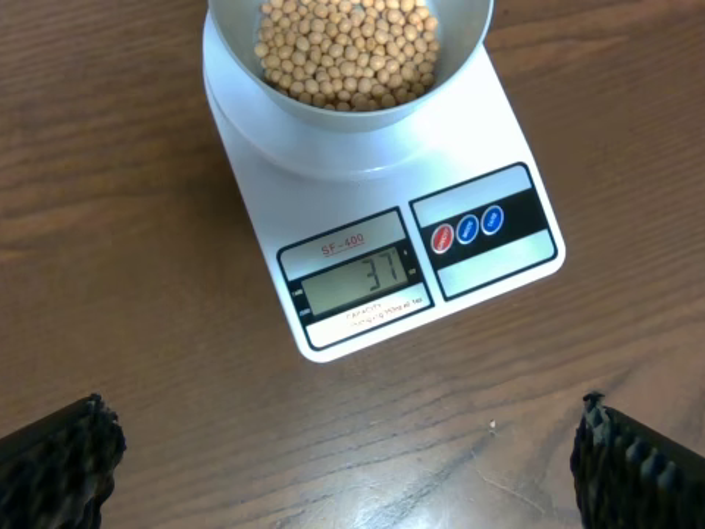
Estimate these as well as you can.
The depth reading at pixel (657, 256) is 11.1 inches.
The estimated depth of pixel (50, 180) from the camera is 10.2 inches.
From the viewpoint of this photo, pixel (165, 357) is 9.9 inches away.
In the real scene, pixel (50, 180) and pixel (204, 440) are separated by 6.5 inches, point to point.
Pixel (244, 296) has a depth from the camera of 10.2 inches.
